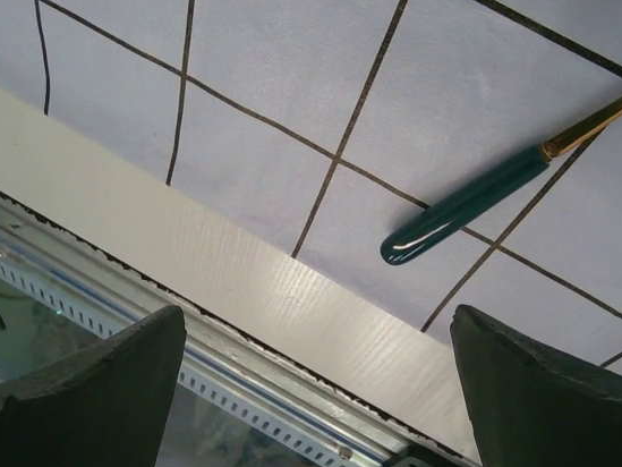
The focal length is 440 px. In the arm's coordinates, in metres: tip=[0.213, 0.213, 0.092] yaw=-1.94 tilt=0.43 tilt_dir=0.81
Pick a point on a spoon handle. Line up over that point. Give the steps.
Spoon handle: pixel (467, 206)
Where the gripper would land: (385, 189)
Error right in the picture: about 0.037 m
Error up in the picture: about 0.006 m (measured in the arm's xy plane; from this camera angle, the point appears below the landing spot)
Picture right, in the arm's axes = (cos(yaw), sin(yaw)) = (cos(-1.94), sin(-1.94)) = (-0.361, -0.933)
Picture up, in the arm's axes = (-sin(yaw), cos(yaw)) = (0.933, -0.361)
Move = error right * picture right + error up * picture up = 0.037 * (-0.361, -0.933) + 0.006 * (0.933, -0.361) = (-0.008, -0.037) m
New position = tip + move = (0.213, 0.213) + (-0.008, -0.037) = (0.205, 0.176) m
Distance to move = sqrt((-0.008)^2 + (-0.037)^2) = 0.038 m
Lined up before the move (within 0.02 m)? 0.038 >= 0.02, so no
